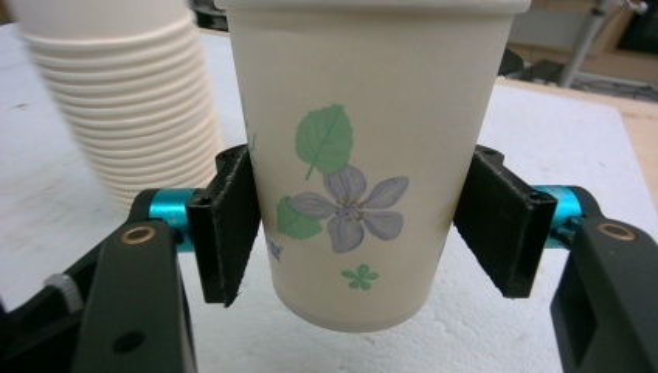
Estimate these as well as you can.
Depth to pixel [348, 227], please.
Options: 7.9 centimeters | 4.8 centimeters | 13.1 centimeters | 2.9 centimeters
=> 7.9 centimeters
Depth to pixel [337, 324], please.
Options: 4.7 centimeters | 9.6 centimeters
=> 9.6 centimeters
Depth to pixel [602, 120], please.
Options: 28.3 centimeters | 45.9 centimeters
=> 28.3 centimeters
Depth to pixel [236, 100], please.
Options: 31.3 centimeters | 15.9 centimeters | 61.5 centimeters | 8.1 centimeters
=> 31.3 centimeters
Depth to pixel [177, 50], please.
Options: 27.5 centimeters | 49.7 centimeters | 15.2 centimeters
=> 15.2 centimeters
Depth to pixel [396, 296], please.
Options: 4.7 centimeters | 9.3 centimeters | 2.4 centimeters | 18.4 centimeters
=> 9.3 centimeters
